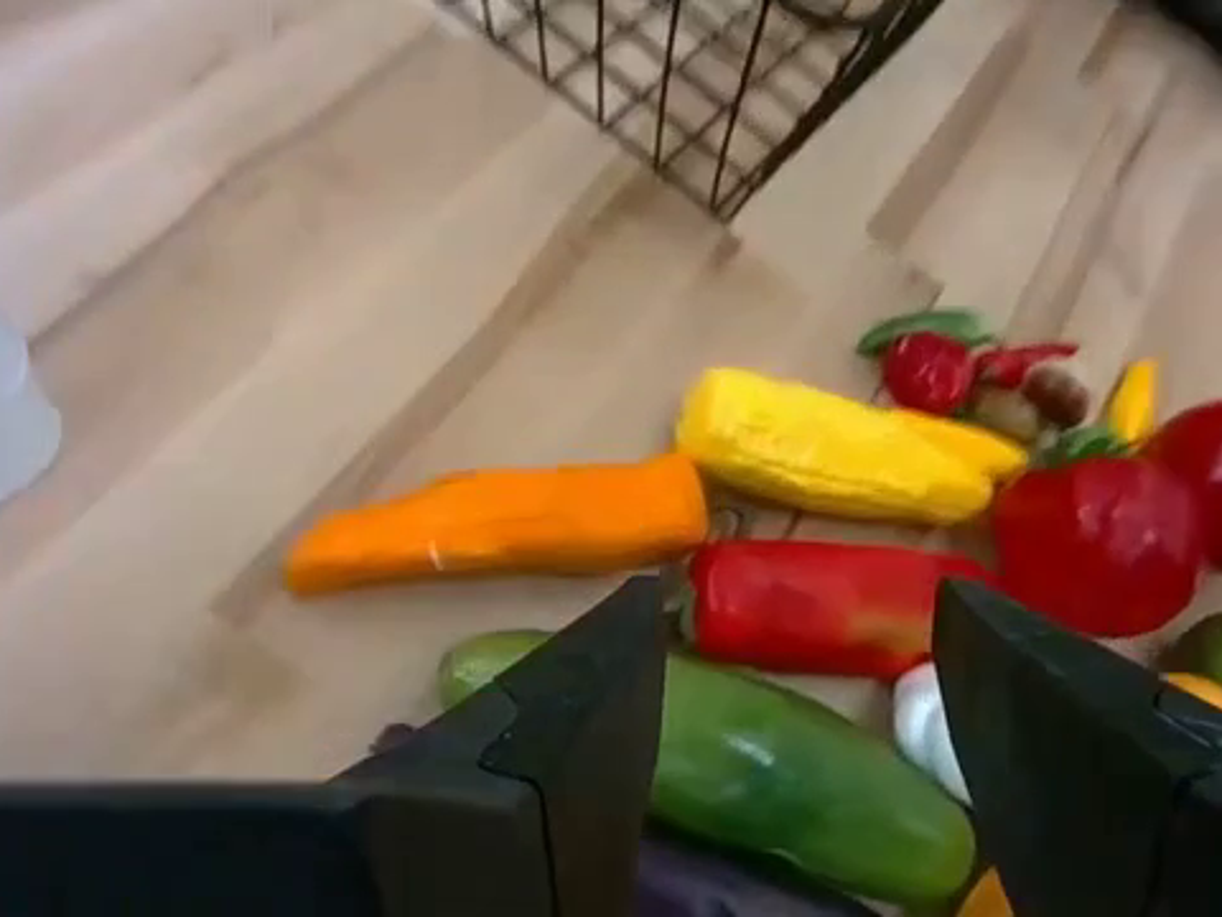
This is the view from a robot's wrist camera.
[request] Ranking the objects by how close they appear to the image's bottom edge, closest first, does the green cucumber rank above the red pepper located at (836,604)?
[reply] yes
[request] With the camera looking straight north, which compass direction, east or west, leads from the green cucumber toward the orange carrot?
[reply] west
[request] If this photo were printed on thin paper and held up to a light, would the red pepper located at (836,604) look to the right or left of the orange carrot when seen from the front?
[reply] right
